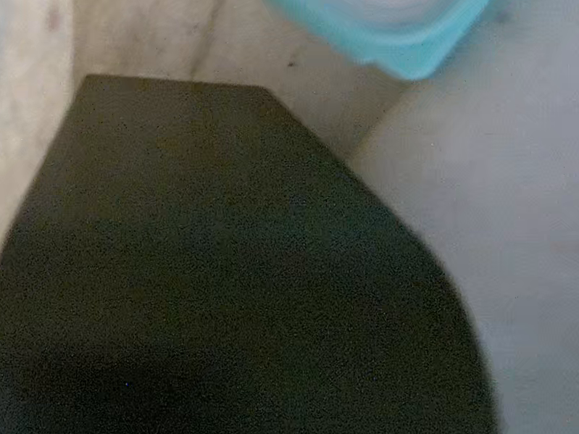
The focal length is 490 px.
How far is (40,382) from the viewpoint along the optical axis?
0.119ft

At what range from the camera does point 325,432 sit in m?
0.041

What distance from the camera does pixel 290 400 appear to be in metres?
0.041

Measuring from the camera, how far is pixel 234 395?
40mm

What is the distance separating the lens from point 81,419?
36mm

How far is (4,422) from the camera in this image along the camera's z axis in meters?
0.035

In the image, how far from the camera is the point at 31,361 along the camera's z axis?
3.7 centimetres

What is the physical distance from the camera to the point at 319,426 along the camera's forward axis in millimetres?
41
